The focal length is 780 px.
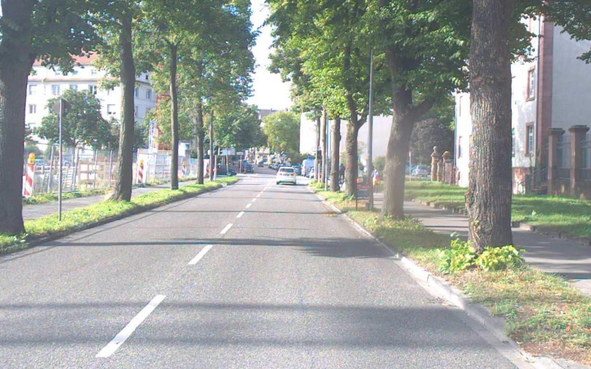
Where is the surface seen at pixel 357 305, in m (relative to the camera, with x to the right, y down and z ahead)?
(0.72, 1.34, 9.12)

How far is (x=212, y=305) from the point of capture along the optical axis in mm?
8709

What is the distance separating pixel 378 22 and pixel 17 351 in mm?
14981

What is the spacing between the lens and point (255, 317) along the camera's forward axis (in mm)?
8180

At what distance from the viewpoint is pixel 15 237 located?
15.2m

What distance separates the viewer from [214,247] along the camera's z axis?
15.3 metres

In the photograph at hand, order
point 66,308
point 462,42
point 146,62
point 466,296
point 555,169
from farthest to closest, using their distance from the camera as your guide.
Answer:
point 555,169
point 146,62
point 462,42
point 466,296
point 66,308

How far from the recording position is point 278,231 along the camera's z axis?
785 inches

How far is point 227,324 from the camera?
778 cm

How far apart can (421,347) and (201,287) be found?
3988 millimetres

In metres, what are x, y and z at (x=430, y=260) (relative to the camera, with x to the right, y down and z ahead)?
(2.10, 1.12, 12.15)

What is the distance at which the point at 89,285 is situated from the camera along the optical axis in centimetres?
1026

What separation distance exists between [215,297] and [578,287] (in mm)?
4669

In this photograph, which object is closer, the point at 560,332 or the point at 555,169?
the point at 560,332

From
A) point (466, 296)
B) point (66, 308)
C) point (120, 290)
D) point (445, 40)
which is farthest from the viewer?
point (445, 40)

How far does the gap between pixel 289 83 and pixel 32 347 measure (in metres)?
51.8

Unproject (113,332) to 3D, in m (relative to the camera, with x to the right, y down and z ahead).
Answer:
(-1.67, 1.30, 7.25)

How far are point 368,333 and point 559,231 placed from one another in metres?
12.0

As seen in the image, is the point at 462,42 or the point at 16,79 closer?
the point at 16,79

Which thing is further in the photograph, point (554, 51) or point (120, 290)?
point (554, 51)

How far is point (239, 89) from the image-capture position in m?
52.0

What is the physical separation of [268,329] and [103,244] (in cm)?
941

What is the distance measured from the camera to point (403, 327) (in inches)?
307
